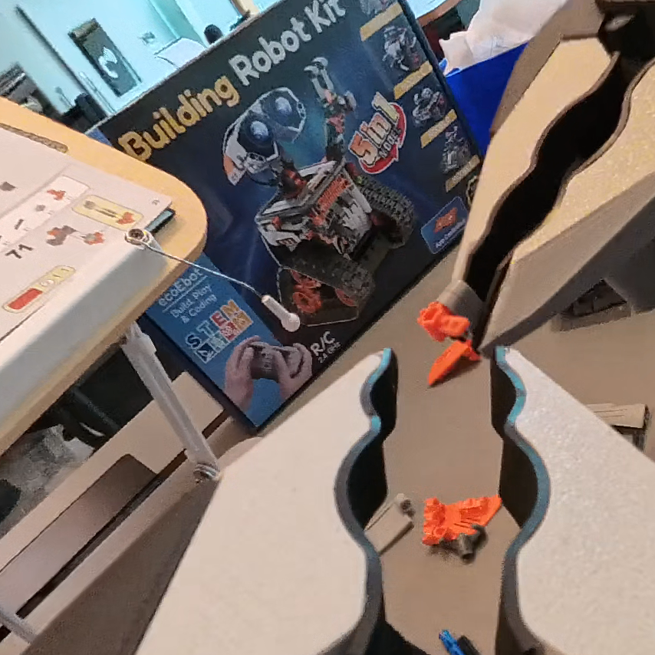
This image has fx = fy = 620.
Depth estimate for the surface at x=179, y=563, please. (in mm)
Around 81mm.
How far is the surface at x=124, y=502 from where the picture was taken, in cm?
Around 55.0cm.
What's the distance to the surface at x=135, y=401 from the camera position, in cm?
Around 163.8cm.
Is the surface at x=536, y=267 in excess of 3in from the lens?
Yes.
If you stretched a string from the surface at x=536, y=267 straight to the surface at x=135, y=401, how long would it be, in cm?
Around 158.2cm.
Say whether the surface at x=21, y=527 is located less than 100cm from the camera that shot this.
Yes.
